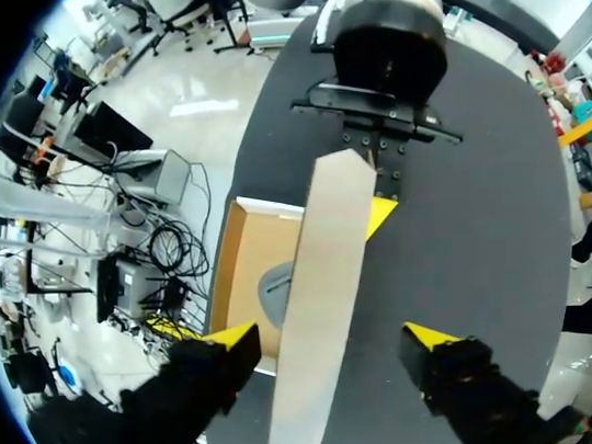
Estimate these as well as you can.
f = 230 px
The tray at pixel (235, 274) is more remote from the camera than the lid at pixel (328, 253) by 19.7cm.
The distance between the lens and the spot at (249, 421) is 25.3cm.
The distance separating the spot at (447, 373) and the spot at (249, 421) is roughly 34.7cm.
The distance between the lens and the spot at (447, 373) is 5.7cm.
The lid at pixel (328, 253) and the spot at (396, 173) are 9.2cm apart.
The spot at (291, 376) appears at a camera distance of 8.3cm.
Depth-wise, of the spot at (396, 173) and the spot at (157, 239), the nearer is the spot at (396, 173).
